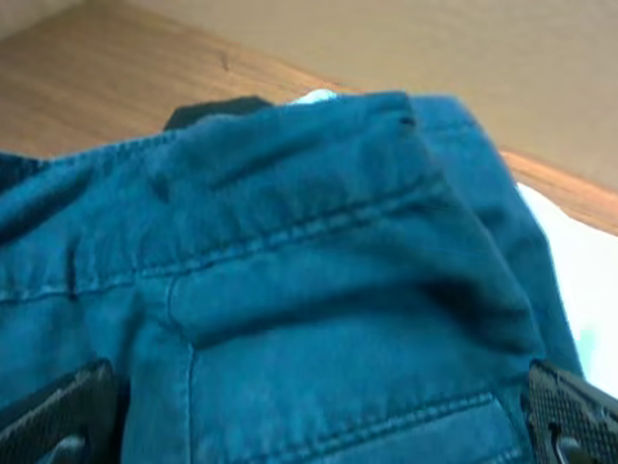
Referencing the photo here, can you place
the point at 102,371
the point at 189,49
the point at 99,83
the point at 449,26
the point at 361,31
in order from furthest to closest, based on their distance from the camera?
the point at 189,49 > the point at 99,83 > the point at 361,31 > the point at 449,26 > the point at 102,371

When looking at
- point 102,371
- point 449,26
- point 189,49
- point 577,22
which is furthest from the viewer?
point 189,49

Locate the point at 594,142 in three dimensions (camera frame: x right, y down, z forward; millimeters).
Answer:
(167, -52, 236)

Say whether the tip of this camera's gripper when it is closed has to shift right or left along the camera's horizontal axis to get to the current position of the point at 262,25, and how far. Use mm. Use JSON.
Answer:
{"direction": "left", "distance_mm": 35}

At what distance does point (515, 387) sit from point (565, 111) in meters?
0.19

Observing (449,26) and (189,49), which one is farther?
(189,49)

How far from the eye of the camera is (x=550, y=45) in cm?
21.3

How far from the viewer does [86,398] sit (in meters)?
0.09

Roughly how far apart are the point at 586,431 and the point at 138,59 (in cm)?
33.3

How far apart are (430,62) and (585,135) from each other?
0.10 meters

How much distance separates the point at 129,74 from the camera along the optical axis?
29.6 centimetres

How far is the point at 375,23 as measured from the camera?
0.25 metres

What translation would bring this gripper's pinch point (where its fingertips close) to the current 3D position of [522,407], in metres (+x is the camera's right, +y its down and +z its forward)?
(0.047, 0.007, 0.000)

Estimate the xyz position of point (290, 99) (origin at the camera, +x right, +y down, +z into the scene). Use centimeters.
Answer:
(-1.3, -9.2, 29.1)

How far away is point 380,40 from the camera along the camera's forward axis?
257mm

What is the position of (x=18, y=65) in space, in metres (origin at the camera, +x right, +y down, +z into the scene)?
(-0.200, -0.115, 0.293)

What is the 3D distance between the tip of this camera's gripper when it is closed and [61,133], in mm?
240

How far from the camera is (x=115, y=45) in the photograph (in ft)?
1.04

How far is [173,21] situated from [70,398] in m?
0.32

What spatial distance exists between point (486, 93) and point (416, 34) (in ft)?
0.18

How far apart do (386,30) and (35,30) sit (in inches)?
10.29

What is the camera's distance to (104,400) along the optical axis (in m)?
0.09

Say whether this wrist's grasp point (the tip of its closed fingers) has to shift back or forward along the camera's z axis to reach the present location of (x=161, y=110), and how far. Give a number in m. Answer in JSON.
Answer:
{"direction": "forward", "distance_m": 0.179}

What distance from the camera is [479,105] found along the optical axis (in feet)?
0.83

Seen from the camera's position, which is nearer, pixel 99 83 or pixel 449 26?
pixel 449 26

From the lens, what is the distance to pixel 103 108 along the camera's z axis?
0.27 metres

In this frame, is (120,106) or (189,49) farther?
(189,49)
